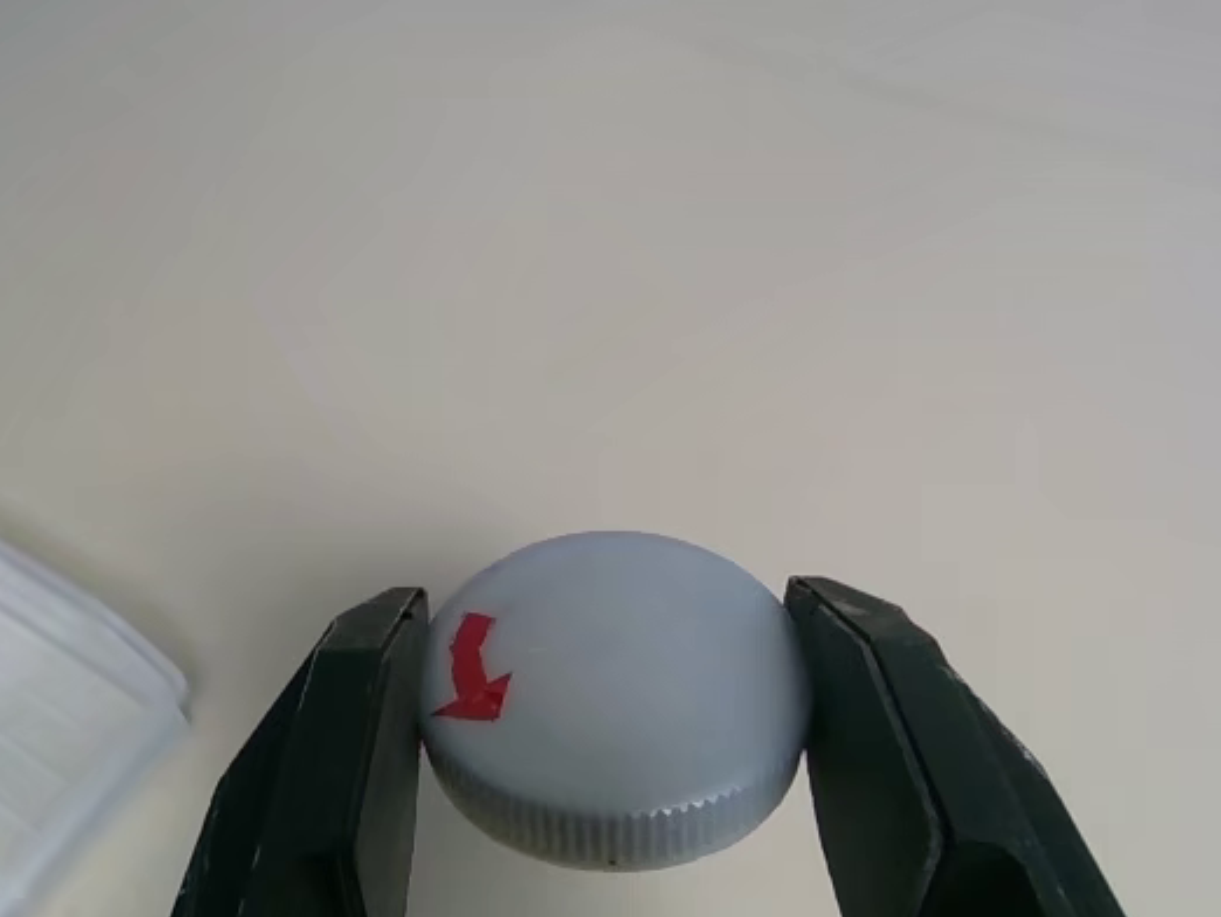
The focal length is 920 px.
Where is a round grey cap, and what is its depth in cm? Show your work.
Position in the image: (616, 677)
Edge pixels: (422, 701), (808, 701)
Size in the image = 808 - 422 = 386 px
True size ~ 4.7 cm
Depth = focal length * true size / size in the image = 920 * 4.7 / 386 = 11.2 cm
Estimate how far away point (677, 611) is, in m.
0.12
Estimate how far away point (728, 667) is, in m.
0.11
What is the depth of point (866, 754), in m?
0.10
